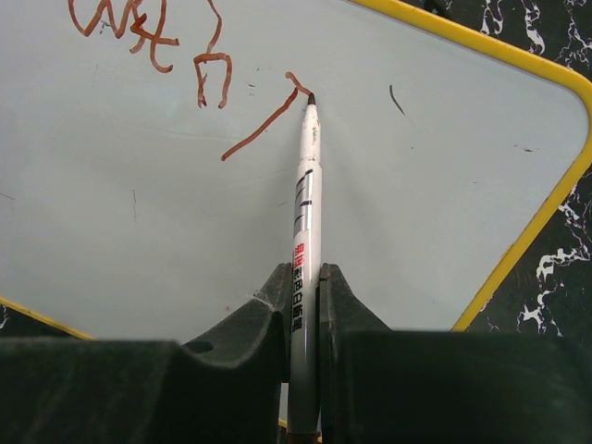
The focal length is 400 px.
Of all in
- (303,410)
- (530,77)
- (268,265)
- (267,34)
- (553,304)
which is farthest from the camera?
(553,304)

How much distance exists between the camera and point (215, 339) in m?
0.078

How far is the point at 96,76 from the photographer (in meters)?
0.196

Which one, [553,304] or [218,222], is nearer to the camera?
[218,222]

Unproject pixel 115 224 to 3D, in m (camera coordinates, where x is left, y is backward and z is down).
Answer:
(0.104, -0.241, 0.001)

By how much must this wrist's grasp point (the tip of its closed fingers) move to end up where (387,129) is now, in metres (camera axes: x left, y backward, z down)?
(-0.034, -0.018, -0.058)

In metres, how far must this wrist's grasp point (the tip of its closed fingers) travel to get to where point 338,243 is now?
0.056

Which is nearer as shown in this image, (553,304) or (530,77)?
(530,77)

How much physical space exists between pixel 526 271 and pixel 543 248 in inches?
1.24

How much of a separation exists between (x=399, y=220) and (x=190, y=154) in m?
0.107

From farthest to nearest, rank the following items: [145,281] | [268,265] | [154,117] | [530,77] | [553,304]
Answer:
[553,304]
[145,281]
[268,265]
[154,117]
[530,77]

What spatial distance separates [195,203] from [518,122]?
157 millimetres

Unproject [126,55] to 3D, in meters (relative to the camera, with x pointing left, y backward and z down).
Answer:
(0.076, -0.186, -0.074)

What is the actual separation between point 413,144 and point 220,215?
0.105 meters

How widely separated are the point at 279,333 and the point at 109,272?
0.702 ft

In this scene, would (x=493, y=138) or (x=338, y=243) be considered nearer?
(x=493, y=138)

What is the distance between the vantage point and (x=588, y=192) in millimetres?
394

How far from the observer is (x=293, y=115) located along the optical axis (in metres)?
0.177

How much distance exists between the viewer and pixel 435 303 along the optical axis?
202 mm

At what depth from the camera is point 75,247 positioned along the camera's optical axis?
0.855 feet

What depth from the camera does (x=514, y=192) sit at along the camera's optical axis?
163 mm

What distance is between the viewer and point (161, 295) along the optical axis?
0.851 ft

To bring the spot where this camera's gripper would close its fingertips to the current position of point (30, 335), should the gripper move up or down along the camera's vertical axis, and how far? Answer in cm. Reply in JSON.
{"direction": "down", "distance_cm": 7.1}

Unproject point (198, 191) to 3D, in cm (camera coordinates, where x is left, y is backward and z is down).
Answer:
(5.0, -21.2, -1.6)

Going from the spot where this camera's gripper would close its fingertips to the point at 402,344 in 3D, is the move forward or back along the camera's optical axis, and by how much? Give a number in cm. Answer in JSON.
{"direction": "back", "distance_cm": 11.6}

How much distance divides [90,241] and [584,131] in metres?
0.264

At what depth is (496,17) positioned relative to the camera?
450 millimetres
